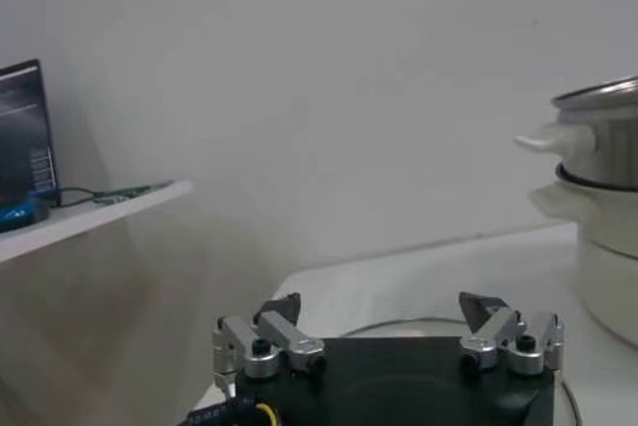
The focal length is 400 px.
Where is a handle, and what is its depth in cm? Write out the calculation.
Location: (563, 140)
Endpoints: (514, 141), (594, 141)
Size in pixels = 594 − 514 = 80 px
Actual size ≈ 6.9 cm
Depth = focal length × actual size / size in pixels = 400 × 6.9 / 80 = 34.5 cm
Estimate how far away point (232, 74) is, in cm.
68.2
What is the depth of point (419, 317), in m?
0.480
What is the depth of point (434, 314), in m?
0.479
